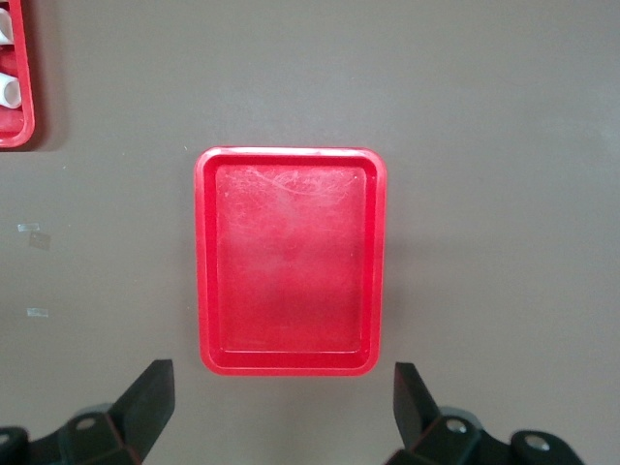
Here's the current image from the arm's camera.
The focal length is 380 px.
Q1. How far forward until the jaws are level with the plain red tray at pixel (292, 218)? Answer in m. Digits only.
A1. 0.394

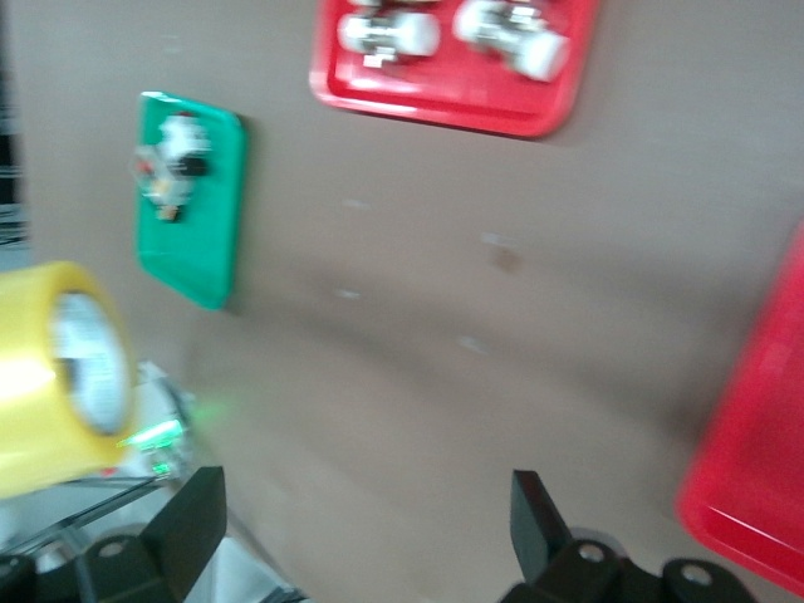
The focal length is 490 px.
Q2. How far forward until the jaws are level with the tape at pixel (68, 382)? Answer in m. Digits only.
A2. 0.057

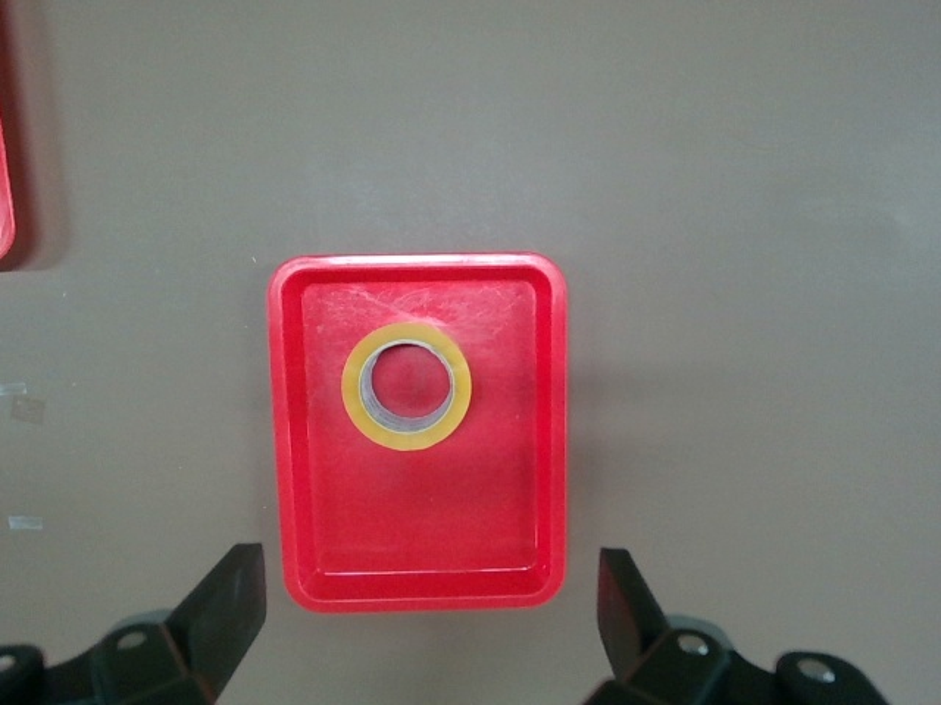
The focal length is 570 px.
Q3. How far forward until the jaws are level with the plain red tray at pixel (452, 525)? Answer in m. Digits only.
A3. 0.378

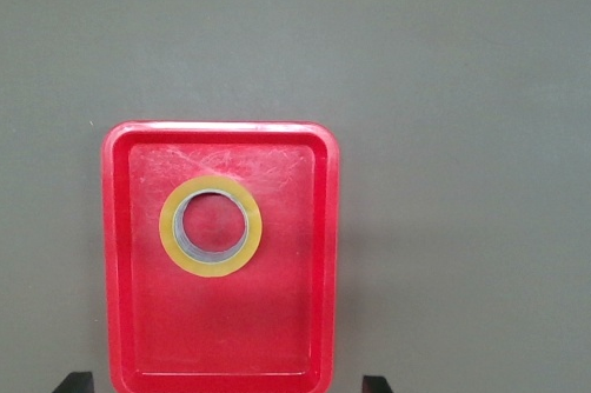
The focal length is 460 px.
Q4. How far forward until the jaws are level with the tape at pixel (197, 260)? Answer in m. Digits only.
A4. 0.335

